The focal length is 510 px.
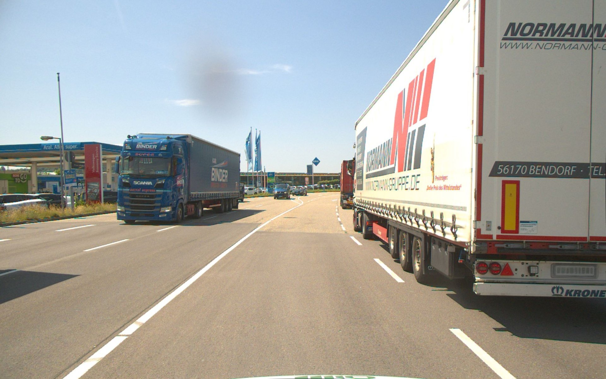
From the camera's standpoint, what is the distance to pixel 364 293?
7739 mm

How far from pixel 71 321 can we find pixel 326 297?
10.9 feet

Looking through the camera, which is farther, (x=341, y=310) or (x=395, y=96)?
(x=395, y=96)

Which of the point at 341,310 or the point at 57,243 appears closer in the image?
the point at 341,310

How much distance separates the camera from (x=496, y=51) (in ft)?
16.8

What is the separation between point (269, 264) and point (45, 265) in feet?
15.1

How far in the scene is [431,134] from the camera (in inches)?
300

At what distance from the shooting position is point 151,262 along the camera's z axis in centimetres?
1105

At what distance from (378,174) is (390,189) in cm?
195

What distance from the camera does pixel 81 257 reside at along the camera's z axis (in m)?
11.7

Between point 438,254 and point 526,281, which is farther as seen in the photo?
point 438,254

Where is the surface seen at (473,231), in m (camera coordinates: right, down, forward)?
(1.82, 0.47, 5.59)

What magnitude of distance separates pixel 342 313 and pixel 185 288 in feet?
9.14

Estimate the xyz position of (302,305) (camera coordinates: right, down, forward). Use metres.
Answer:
(-0.07, 1.56, 6.98)

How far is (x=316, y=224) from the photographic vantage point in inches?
944

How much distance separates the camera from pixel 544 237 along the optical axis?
5082 mm

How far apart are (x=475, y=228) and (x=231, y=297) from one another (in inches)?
144

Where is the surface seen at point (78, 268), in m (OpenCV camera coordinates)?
(-4.59, 1.55, 10.17)

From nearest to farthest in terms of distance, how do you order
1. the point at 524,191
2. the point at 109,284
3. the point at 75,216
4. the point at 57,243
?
the point at 524,191, the point at 109,284, the point at 57,243, the point at 75,216

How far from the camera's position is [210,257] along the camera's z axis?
38.6 ft

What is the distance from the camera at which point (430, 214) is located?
770 cm

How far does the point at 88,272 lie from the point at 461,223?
700 cm

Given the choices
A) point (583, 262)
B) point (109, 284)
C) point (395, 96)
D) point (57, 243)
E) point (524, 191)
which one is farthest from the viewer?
point (57, 243)
